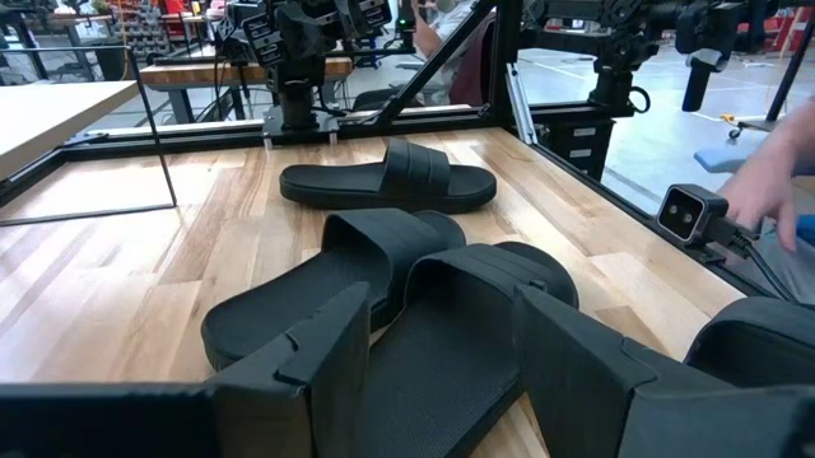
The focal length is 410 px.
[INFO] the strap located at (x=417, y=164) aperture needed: 74 millimetres.
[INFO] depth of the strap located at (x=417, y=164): 482 millimetres.
